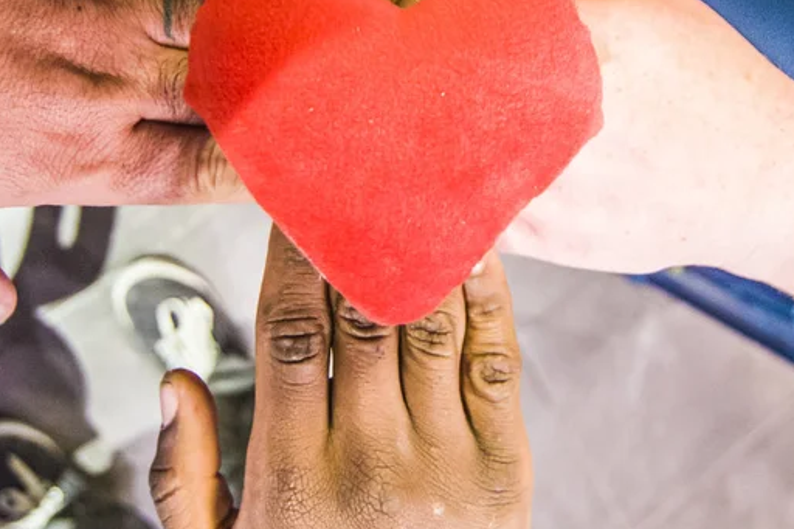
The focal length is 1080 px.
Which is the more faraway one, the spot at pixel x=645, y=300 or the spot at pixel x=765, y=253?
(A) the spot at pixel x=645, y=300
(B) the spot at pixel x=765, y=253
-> (A)
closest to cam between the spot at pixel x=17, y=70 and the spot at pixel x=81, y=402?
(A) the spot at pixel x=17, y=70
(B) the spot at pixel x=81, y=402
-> (A)
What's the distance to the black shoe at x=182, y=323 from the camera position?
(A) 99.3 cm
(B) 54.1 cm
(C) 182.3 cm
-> (A)
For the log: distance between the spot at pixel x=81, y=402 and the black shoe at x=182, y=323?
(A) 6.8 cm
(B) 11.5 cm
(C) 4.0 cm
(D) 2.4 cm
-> (B)
